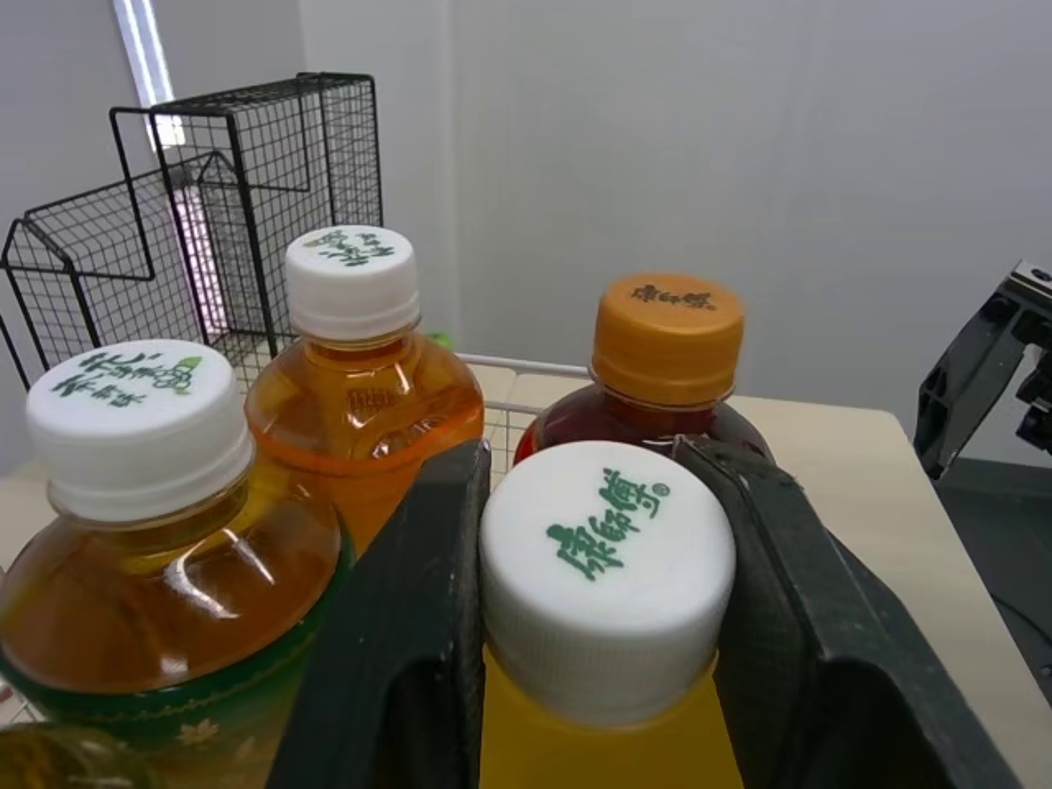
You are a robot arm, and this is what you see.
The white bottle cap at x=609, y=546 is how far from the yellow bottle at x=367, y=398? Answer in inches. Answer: 3.8 in
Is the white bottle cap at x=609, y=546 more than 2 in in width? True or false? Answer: false
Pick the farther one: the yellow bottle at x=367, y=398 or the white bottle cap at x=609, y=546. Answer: the yellow bottle
